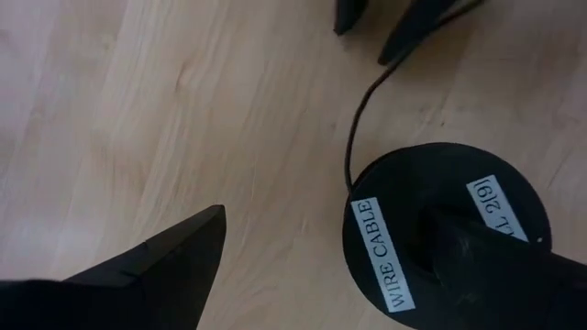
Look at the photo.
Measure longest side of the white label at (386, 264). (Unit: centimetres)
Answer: 4.0 cm
